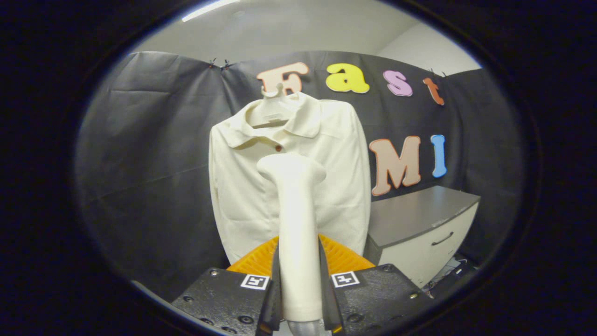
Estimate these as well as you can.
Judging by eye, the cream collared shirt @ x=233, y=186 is 13.3in from the camera.
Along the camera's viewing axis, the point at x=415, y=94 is 24.1in out.
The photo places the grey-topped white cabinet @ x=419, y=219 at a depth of 13.6in.
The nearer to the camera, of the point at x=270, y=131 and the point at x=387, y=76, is the point at x=270, y=131.
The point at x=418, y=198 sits 19.5in from the camera.
